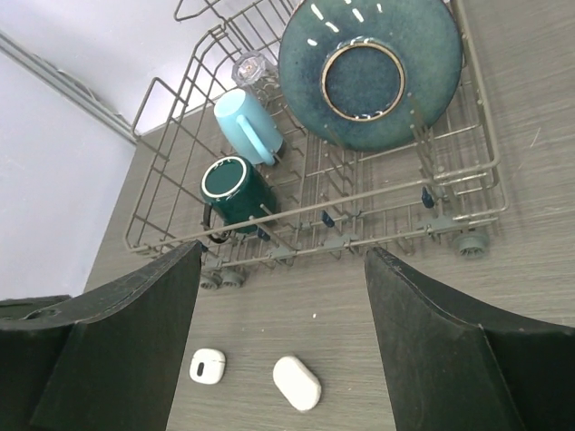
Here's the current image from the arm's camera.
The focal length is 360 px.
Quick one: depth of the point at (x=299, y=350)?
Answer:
Looks like 17.4 inches.
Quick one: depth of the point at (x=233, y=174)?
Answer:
Looks like 18.8 inches.
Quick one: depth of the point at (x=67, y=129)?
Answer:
Looks like 34.3 inches.
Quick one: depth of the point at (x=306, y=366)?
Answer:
Looks like 16.9 inches.
